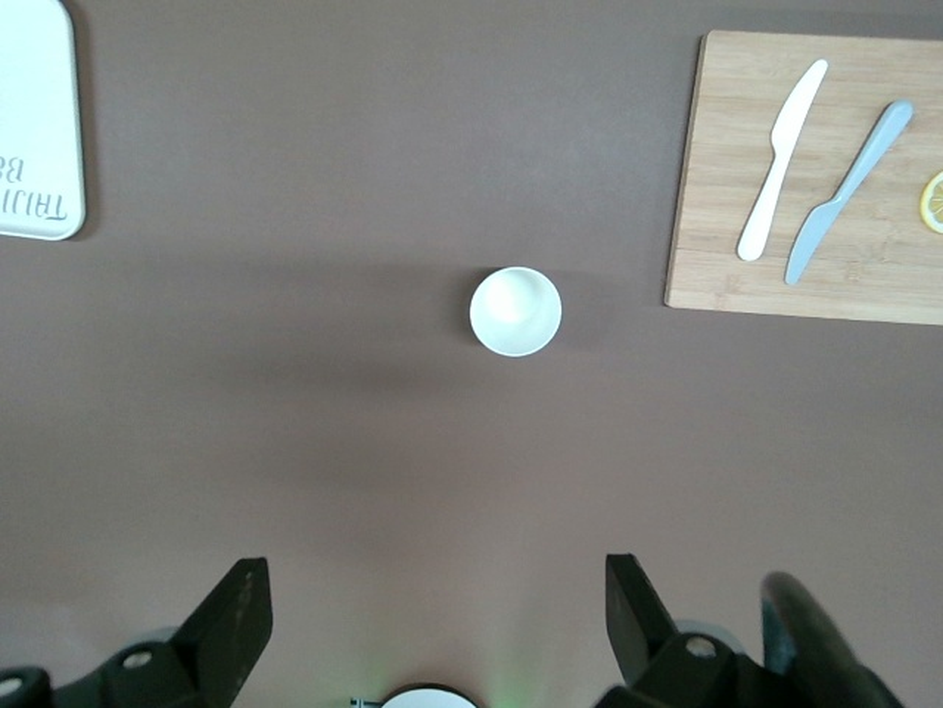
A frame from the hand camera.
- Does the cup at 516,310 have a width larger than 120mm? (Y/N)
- N.
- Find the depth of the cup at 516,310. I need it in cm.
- Roughly 55.3cm.
